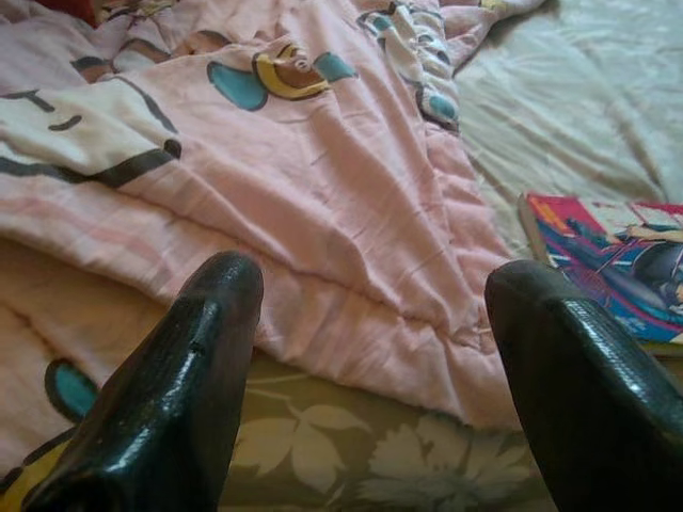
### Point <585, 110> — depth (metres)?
0.513 m

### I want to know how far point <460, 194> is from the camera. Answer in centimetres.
35.3 cm

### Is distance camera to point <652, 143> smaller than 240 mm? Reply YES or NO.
NO

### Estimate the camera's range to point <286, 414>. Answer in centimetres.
25.9 cm

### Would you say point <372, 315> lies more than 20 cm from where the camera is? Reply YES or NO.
YES

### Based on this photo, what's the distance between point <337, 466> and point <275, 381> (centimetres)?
6.5 cm

